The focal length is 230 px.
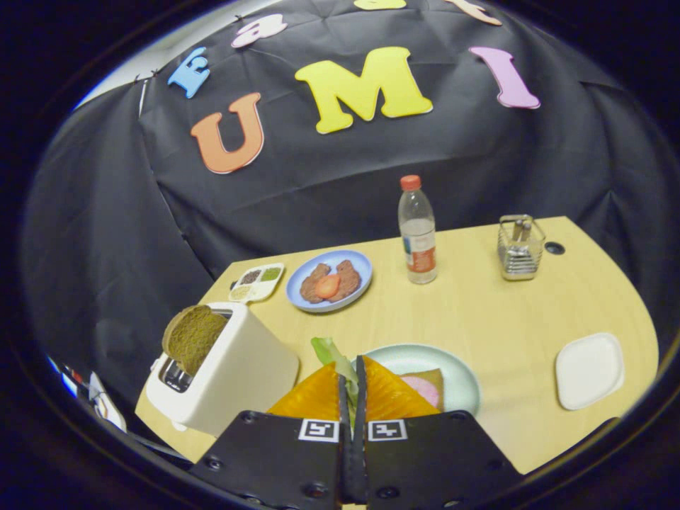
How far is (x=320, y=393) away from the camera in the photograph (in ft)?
0.307

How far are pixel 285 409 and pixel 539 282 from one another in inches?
18.75

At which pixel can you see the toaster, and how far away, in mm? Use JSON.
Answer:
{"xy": [230, 368], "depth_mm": 199}

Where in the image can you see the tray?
(589, 370)

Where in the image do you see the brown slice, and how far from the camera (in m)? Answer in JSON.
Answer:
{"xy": [193, 336], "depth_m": 0.228}

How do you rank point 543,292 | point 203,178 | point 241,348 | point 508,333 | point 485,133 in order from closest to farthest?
point 241,348, point 508,333, point 543,292, point 485,133, point 203,178

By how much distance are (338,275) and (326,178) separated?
0.378 meters

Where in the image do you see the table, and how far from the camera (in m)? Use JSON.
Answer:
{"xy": [499, 319], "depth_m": 0.292}

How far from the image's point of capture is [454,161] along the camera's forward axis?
567mm

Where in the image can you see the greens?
(331,354)

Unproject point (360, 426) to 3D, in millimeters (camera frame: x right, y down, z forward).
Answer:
(6, 79, 65)

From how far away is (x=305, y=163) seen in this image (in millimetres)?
677

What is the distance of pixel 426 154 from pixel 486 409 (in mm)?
703

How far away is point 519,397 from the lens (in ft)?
0.522

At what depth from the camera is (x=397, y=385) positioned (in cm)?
9.7

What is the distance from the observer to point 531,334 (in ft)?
0.773

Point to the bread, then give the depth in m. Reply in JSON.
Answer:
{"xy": [434, 382], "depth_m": 0.221}

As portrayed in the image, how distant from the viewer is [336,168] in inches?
26.37

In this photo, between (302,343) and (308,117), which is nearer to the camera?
(302,343)

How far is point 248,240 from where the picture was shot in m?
0.870

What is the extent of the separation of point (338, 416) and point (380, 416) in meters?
0.018

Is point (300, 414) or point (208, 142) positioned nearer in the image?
point (300, 414)

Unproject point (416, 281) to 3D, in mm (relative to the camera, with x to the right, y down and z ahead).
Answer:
(153, 61, 436)
